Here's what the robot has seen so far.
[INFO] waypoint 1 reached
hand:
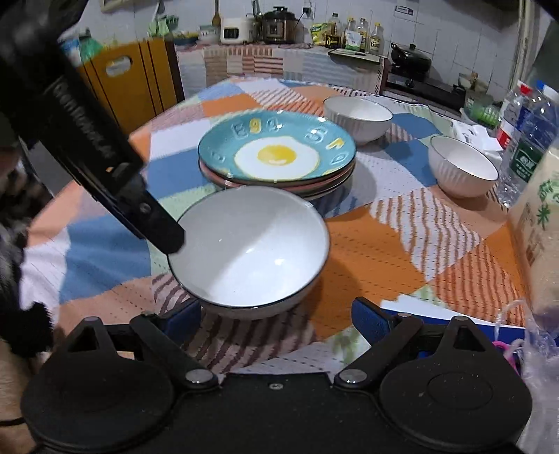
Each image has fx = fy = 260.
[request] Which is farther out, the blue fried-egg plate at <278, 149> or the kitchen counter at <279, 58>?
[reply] The kitchen counter.
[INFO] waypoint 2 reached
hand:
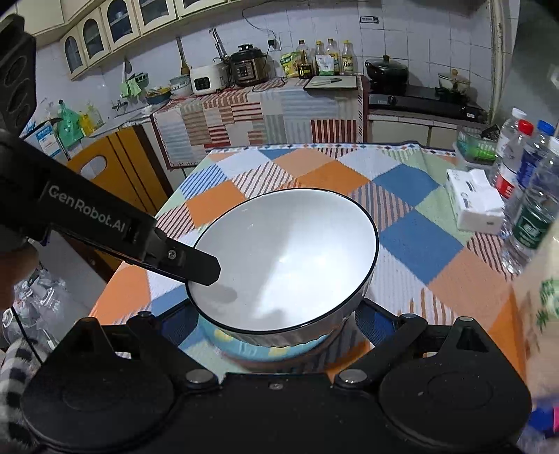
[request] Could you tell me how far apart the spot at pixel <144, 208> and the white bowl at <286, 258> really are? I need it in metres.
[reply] About 0.731 meters.
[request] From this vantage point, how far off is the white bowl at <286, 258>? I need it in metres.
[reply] About 0.165 meters.
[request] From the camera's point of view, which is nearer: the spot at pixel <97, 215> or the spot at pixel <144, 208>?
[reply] The spot at pixel <97, 215>.
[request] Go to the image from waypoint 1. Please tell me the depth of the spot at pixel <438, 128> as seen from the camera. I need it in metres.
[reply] About 0.497 meters.
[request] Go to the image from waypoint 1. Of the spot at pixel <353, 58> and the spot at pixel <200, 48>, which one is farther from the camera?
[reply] The spot at pixel <200, 48>.
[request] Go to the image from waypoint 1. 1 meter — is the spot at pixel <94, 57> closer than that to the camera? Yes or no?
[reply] Yes.
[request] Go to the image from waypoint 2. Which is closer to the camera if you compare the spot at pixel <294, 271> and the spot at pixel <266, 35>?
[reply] The spot at pixel <294, 271>.
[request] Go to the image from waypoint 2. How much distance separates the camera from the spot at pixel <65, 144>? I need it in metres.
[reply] About 1.652 meters.
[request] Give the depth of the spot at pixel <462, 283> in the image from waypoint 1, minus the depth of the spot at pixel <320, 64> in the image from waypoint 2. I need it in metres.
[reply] -1.107 meters.
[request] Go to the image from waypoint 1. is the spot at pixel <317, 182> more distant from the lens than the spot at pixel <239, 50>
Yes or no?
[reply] No.
